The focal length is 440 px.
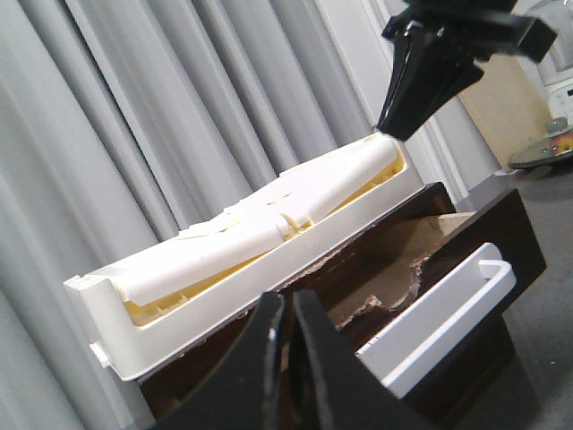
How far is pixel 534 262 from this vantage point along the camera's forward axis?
38.7 centimetres

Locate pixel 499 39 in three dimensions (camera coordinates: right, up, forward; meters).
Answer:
(0.124, 0.092, 0.261)

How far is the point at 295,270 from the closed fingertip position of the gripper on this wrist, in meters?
0.255

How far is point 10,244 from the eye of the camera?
739mm

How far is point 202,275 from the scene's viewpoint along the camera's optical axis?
33.7 centimetres

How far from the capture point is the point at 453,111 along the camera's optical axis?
1202 millimetres

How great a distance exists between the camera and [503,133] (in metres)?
1.202

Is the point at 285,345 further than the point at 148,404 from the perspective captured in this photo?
No

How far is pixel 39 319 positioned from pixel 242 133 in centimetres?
50.8

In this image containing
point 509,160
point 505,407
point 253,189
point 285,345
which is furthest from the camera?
point 509,160

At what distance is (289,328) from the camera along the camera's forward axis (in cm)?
11.9

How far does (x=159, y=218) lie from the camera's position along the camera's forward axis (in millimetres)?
841

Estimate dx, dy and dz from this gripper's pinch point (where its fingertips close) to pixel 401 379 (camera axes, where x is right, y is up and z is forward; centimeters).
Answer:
(6.8, -7.4, 14.4)

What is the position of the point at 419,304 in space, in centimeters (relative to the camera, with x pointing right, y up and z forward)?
(9.2, -7.5, 30.9)

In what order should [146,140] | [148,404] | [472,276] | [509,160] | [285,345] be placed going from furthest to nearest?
[509,160], [146,140], [472,276], [148,404], [285,345]

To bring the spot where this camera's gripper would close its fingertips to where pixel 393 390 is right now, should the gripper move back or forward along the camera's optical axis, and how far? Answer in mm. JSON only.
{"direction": "forward", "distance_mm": 141}

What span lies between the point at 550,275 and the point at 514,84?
785 millimetres

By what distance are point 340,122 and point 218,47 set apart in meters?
0.372

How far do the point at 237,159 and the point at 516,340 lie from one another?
0.637 m

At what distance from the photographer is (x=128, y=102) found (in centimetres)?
83.5

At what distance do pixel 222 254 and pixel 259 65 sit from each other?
819 mm

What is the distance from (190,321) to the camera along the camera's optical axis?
322mm

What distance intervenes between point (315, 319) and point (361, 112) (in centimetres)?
112.6

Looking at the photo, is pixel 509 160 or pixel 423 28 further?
pixel 509 160

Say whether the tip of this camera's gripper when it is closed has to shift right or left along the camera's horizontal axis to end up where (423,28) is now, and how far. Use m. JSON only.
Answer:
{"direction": "right", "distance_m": 0.094}

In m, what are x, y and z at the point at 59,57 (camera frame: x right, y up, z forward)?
(-0.412, 0.252, 0.808)

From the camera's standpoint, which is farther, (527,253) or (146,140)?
(146,140)
